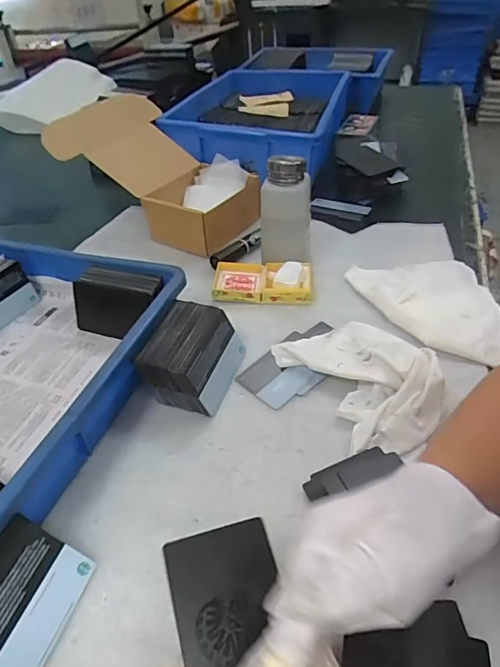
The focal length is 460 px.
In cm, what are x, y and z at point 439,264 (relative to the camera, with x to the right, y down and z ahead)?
(22.4, -8.2, 54.3)

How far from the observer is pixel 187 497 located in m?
0.338

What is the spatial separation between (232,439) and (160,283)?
0.564ft

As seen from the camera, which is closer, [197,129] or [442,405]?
[442,405]

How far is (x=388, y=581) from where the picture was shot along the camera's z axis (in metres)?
0.188

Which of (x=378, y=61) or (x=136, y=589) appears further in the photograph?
(x=378, y=61)

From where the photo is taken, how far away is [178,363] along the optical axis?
0.372 metres

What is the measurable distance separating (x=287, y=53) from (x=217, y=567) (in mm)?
1134

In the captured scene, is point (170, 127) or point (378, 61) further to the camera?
point (378, 61)

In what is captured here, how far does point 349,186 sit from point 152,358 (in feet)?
1.414

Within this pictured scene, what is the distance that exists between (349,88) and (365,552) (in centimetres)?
91.8

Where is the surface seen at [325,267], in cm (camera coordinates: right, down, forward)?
(9.0, -7.8, 54.2)

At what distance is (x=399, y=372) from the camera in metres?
0.384

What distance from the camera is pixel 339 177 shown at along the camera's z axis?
2.178 ft

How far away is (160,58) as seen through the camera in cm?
84.4

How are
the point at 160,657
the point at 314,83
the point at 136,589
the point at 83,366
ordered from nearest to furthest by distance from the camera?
the point at 160,657 → the point at 136,589 → the point at 83,366 → the point at 314,83

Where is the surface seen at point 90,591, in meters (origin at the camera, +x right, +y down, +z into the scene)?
(-0.102, 0.165, 0.294)

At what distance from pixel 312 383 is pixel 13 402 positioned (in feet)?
0.877

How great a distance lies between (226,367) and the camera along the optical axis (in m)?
0.426

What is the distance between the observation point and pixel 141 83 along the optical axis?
800mm

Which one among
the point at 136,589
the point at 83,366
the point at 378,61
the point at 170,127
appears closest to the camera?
the point at 136,589

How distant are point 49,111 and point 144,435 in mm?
912

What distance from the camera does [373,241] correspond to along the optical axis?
0.586m
